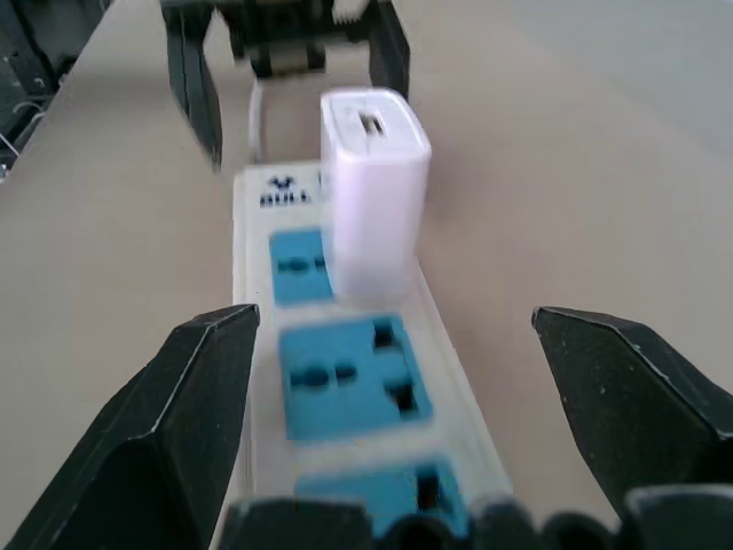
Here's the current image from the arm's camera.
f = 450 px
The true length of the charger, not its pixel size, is 0.06 m.
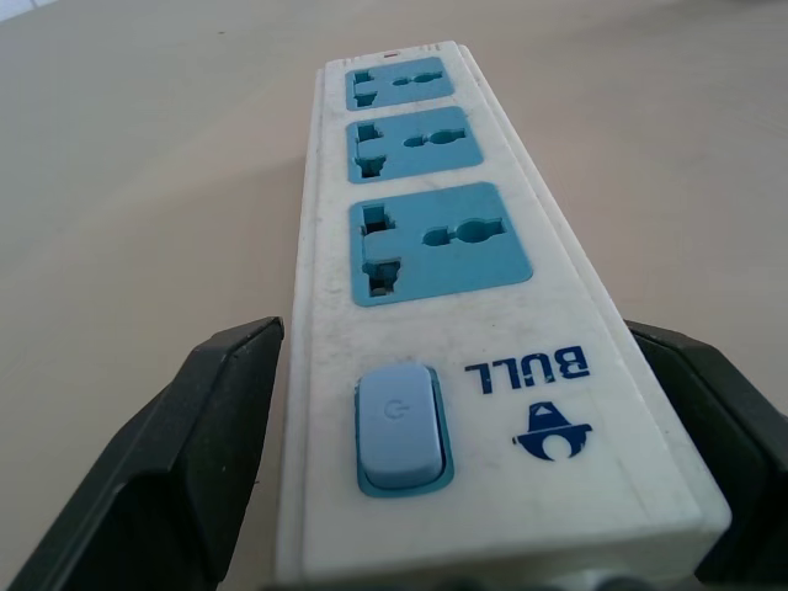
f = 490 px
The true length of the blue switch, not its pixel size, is 0.02 m.
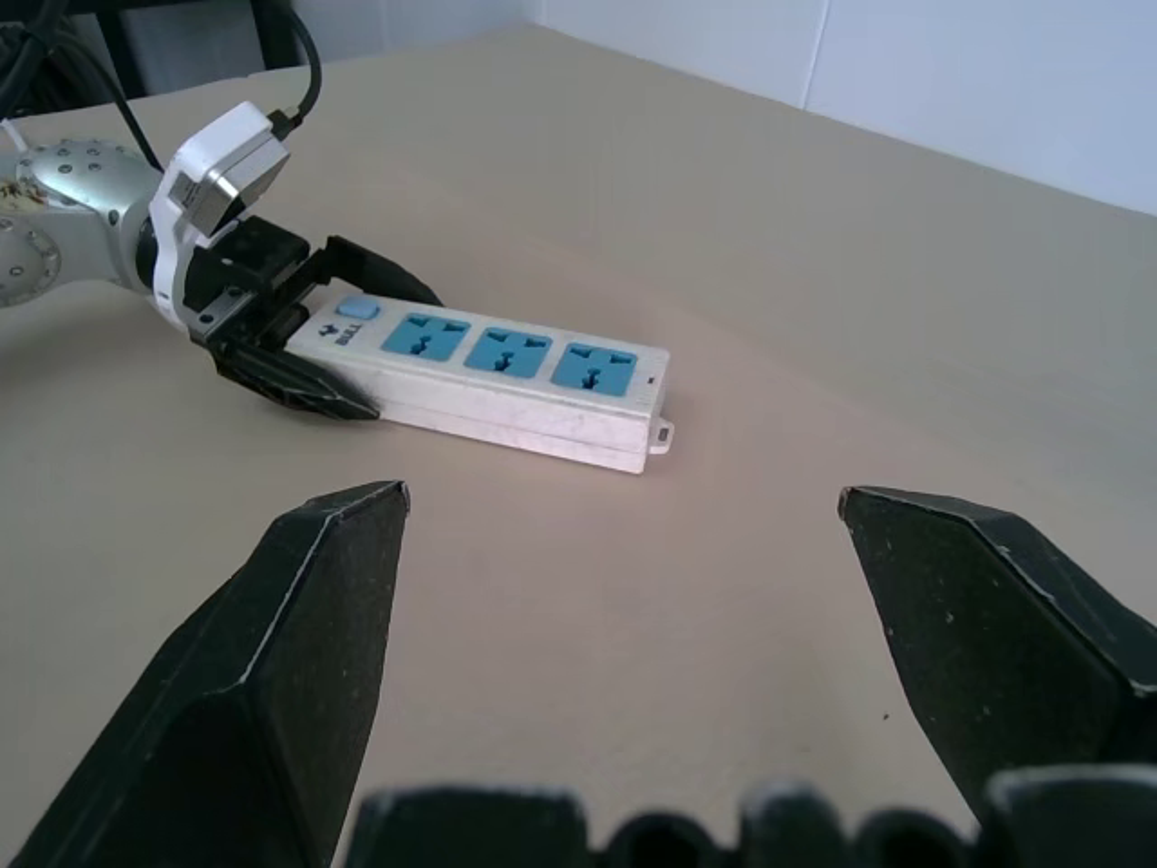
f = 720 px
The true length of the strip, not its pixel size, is 0.17 m.
